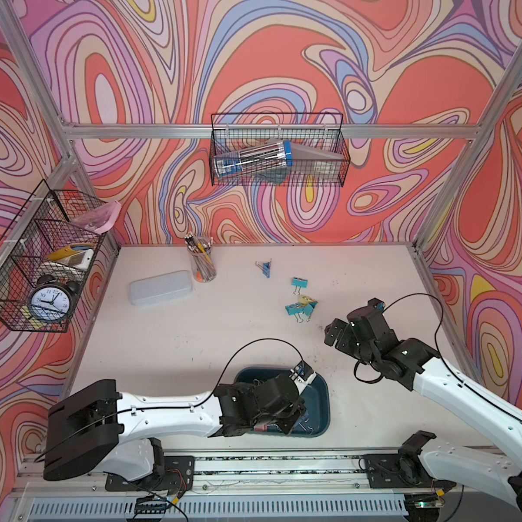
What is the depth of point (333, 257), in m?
1.183
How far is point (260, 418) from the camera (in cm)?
61.3
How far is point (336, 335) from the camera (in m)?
0.751
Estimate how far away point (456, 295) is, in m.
1.050
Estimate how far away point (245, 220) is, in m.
1.185
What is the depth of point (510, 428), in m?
0.441
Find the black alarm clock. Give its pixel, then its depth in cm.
(51, 302), 69.0 cm
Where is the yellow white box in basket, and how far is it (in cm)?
(79, 255), 75.9 cm
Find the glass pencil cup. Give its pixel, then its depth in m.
(203, 262), 1.054 m
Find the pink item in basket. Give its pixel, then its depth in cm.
(99, 219), 78.5 cm
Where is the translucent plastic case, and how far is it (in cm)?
(161, 288), 108.6 cm
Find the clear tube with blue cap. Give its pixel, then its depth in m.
(276, 155), 0.794 m
